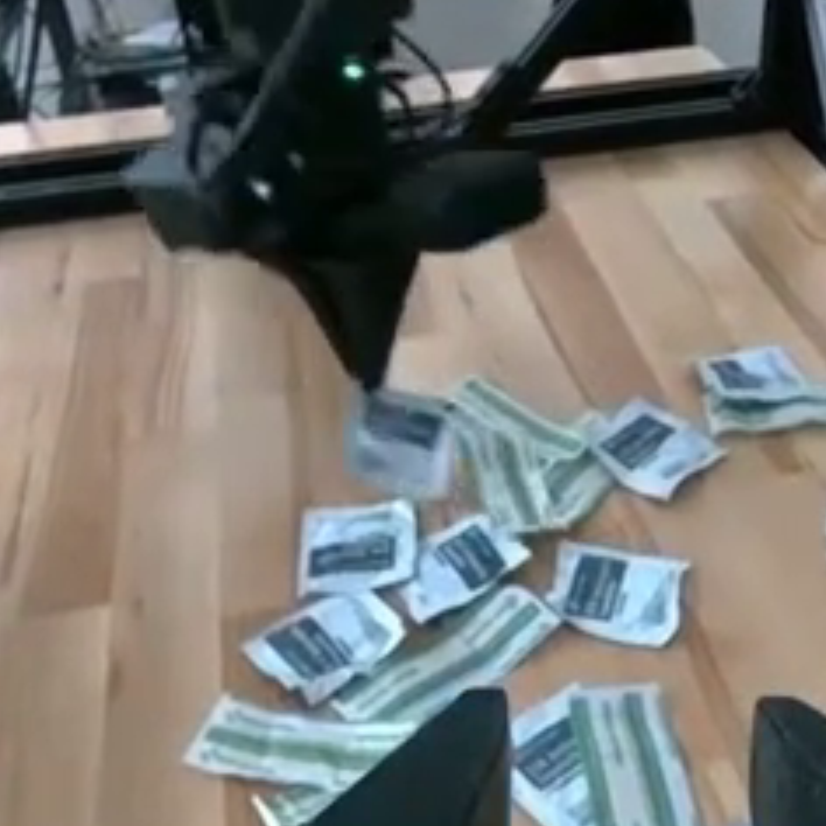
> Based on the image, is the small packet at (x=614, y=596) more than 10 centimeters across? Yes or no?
no
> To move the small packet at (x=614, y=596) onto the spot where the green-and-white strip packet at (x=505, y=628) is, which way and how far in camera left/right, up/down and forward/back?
left 4.3 centimeters, down 1.2 centimeters and back 1.2 centimeters
